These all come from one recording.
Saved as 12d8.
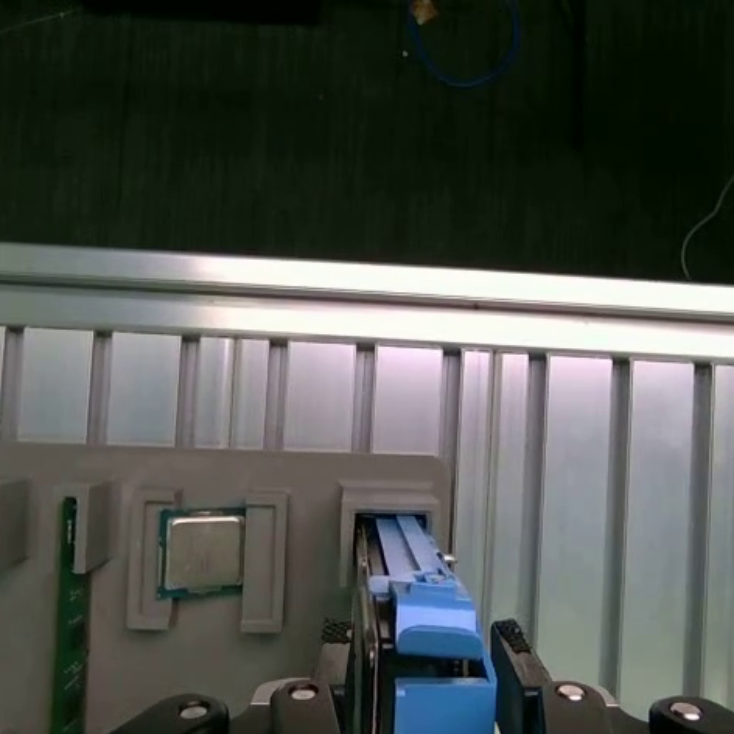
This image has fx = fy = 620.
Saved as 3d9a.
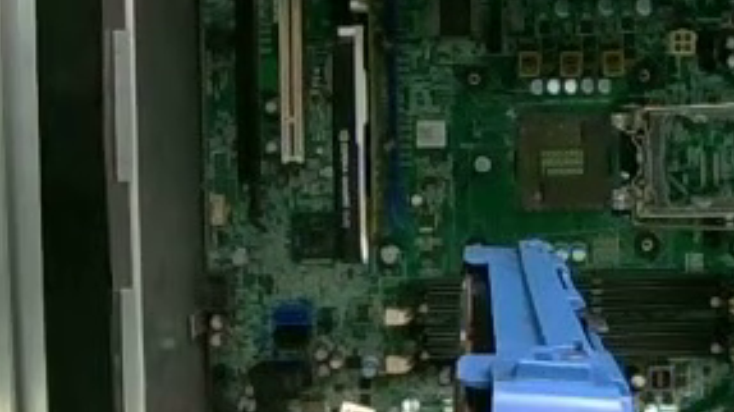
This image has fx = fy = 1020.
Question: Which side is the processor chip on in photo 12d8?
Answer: left

